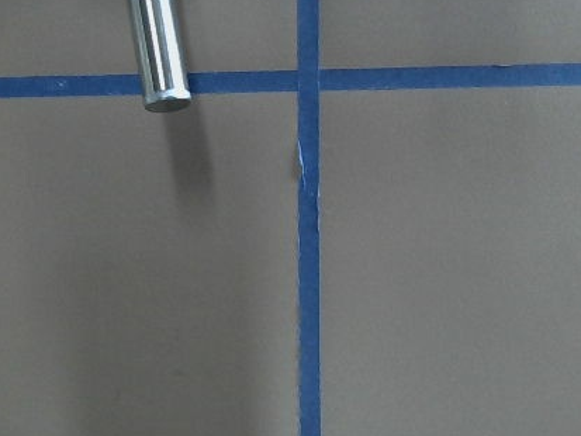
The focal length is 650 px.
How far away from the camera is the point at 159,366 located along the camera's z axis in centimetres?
31.3

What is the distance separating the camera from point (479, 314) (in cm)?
30.3

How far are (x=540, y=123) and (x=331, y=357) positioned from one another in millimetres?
145

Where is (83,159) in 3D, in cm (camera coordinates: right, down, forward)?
(-9.9, -2.8, 31.0)

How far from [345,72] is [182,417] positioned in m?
0.181

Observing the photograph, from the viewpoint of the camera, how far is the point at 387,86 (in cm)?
30.1

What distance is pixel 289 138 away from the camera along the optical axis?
304mm

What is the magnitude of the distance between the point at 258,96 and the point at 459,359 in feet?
0.507

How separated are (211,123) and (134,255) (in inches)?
2.89

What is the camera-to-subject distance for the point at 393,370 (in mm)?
307

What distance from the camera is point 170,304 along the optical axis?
311mm

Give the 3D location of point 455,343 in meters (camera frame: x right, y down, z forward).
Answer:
(0.076, 0.058, 0.305)

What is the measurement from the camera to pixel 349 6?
0.300 metres

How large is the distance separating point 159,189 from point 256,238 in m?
0.052

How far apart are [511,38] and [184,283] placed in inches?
7.45

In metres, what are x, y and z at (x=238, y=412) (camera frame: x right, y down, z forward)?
(-0.025, 0.093, 0.312)

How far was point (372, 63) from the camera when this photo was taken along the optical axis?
30.1cm

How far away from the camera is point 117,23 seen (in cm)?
30.6
